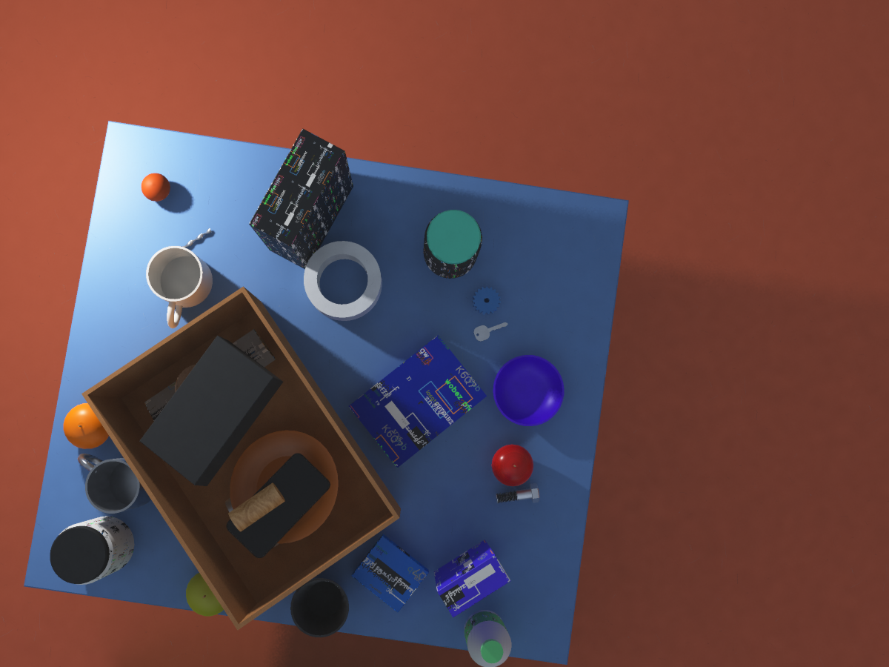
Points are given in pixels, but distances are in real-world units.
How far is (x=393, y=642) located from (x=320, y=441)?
796mm

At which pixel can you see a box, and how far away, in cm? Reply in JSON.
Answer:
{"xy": [211, 411], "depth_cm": 140.8}

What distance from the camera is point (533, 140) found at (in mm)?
2312

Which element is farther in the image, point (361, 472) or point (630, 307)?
point (630, 307)

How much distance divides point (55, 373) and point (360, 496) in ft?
3.199

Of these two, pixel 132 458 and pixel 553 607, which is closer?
pixel 132 458

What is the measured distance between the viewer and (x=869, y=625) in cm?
223.8

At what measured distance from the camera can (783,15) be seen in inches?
92.76

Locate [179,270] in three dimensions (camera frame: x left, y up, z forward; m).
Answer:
(0.404, 0.096, 1.596)

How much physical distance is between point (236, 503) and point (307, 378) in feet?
0.704

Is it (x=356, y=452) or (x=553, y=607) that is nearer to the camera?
(x=356, y=452)

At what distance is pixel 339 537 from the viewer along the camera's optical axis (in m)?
1.568

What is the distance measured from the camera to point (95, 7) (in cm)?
230.7

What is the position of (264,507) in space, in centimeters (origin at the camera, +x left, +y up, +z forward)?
(24.7, -23.9, 143.6)

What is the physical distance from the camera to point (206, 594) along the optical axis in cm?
149.8

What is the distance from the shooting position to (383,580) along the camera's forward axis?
1.539m

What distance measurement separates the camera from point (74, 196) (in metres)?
2.268

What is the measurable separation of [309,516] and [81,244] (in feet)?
3.509

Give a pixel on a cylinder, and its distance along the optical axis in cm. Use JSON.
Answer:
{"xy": [256, 507], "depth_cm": 143.4}
